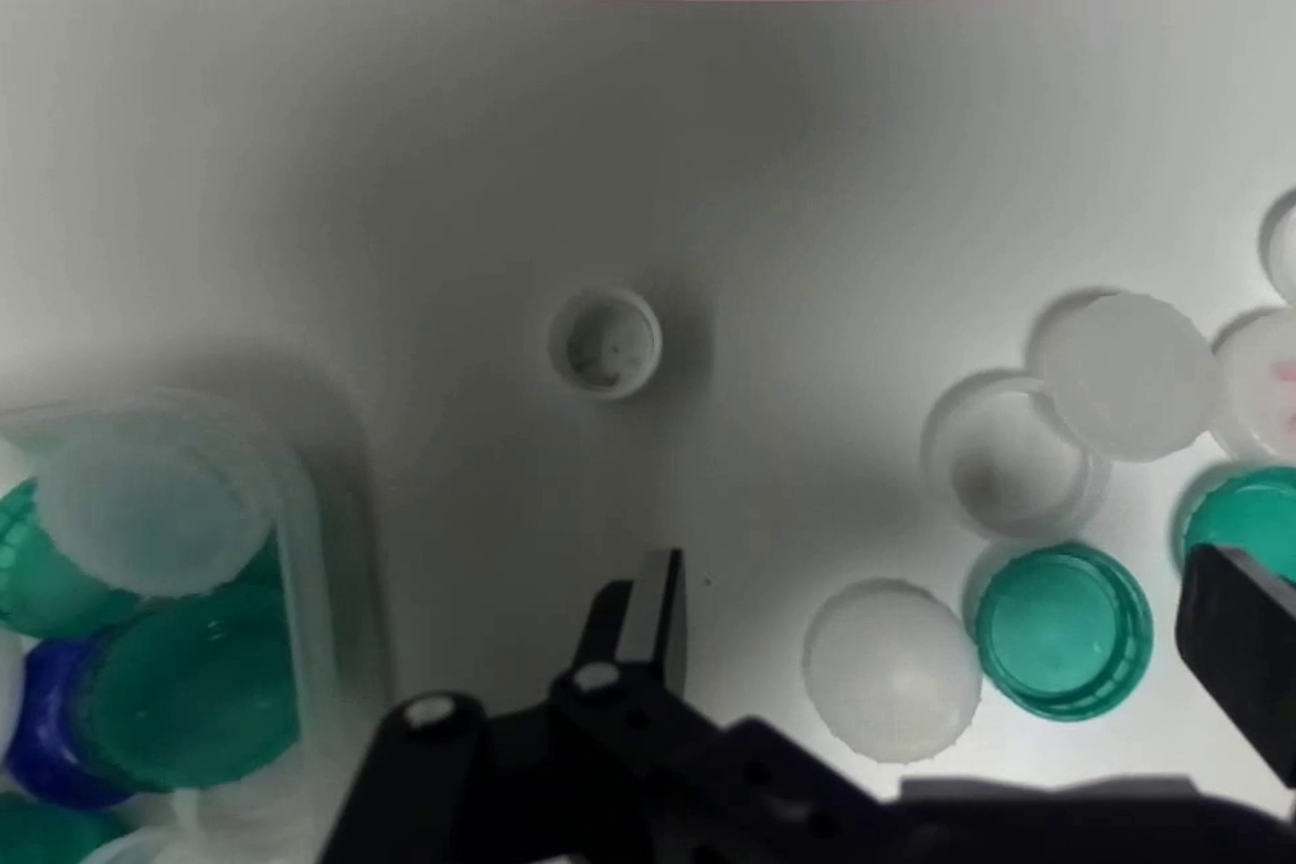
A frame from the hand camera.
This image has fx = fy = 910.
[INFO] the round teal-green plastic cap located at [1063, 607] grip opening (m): 0.042
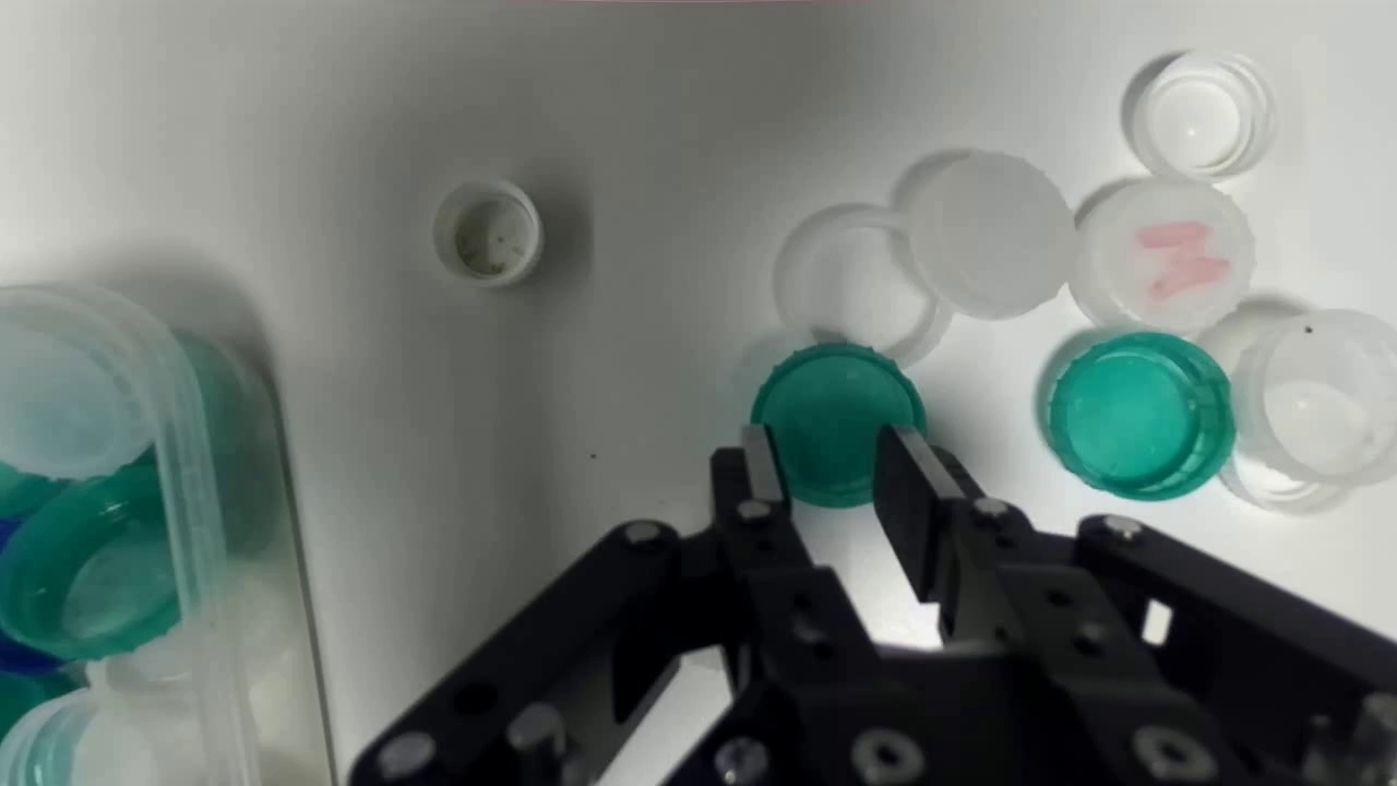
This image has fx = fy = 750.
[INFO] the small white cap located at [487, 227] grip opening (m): 0.029
